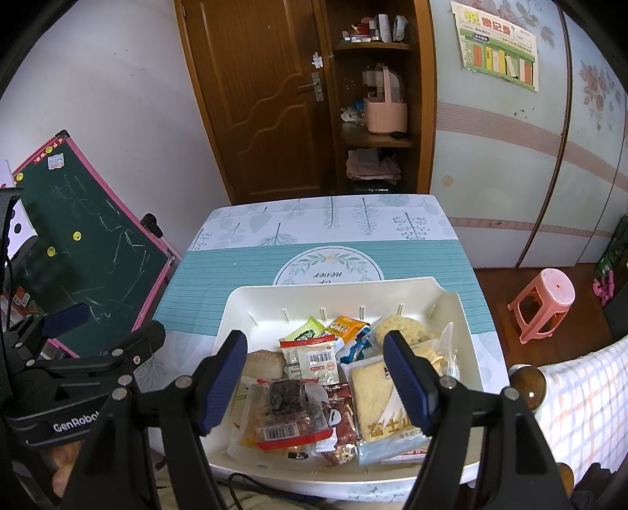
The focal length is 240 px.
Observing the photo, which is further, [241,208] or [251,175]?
[251,175]

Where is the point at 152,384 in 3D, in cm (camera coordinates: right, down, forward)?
(-29.5, 20.8, 32.6)

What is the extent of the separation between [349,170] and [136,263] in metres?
1.076

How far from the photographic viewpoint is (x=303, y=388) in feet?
0.814

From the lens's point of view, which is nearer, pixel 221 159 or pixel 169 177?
pixel 169 177

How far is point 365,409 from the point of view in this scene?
0.227 m

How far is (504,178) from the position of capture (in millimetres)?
780

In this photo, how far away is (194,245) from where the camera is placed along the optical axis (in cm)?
58.4

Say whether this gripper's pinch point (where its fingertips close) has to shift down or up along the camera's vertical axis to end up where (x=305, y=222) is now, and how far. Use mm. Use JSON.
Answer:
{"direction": "up", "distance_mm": 152}

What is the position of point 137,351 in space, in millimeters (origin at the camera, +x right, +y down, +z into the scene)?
(-98, 46, 101)

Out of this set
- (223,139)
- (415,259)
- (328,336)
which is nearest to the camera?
(328,336)

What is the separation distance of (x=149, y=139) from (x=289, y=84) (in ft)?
2.845

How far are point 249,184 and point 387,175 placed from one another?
1054 millimetres

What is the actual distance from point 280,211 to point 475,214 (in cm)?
94.2

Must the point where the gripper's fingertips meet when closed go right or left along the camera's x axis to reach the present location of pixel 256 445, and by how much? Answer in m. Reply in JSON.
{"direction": "left", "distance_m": 0.065}

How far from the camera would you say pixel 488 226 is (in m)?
0.984

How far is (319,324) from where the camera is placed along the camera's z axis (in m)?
0.361

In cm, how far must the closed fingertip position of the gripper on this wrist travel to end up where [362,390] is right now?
15.9

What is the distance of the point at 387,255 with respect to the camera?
461mm

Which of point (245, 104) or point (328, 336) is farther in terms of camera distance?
point (245, 104)

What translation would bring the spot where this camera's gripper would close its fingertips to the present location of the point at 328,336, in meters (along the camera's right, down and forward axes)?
(0.017, 0.048, 0.166)

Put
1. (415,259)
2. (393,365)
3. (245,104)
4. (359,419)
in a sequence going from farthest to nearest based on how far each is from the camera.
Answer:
(245,104) → (415,259) → (359,419) → (393,365)

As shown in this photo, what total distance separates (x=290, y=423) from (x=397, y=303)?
22.0 cm

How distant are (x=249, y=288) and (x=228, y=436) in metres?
0.214

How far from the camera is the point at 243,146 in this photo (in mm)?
1464

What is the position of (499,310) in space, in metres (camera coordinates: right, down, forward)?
(0.999, 0.223, 1.005)

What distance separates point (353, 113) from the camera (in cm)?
112.7
